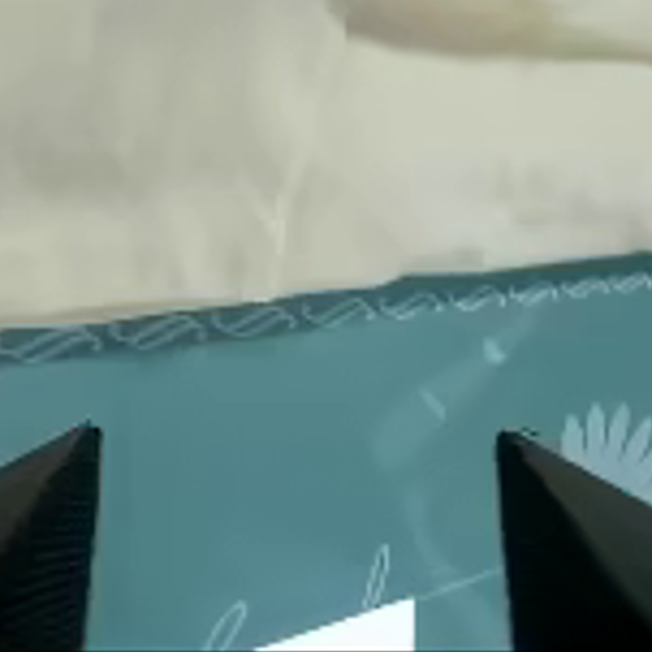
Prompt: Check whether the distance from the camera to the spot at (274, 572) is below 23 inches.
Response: yes

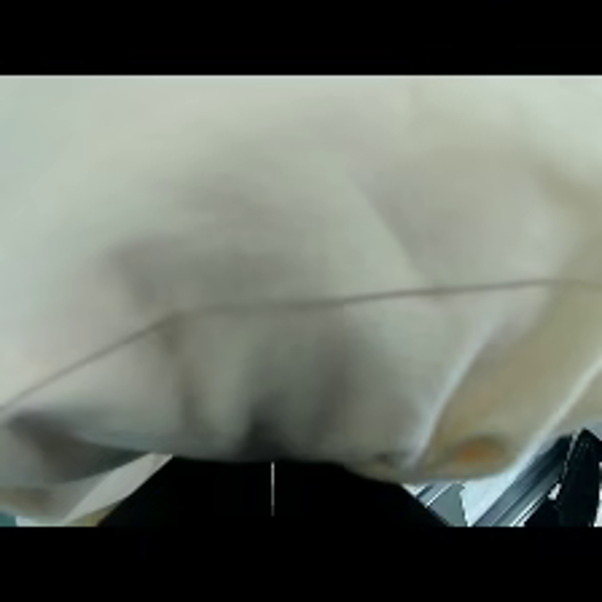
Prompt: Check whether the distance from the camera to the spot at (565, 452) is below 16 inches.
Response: no

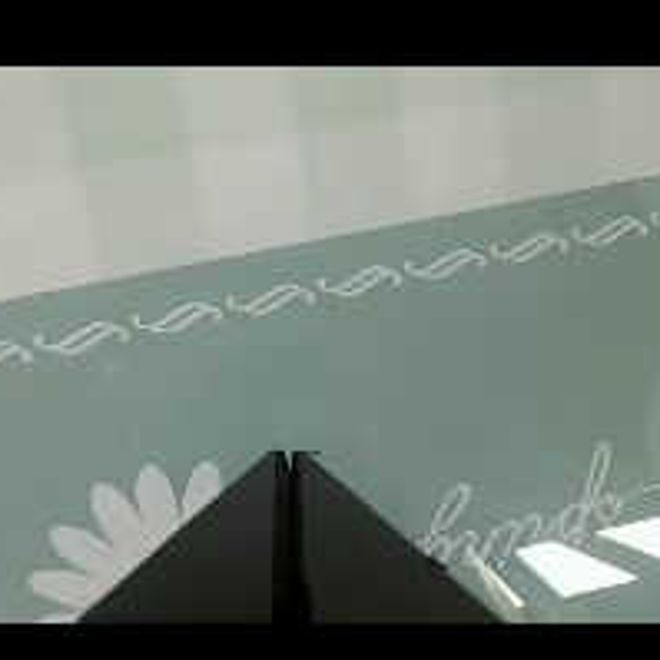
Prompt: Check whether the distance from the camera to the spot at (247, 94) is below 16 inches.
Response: yes

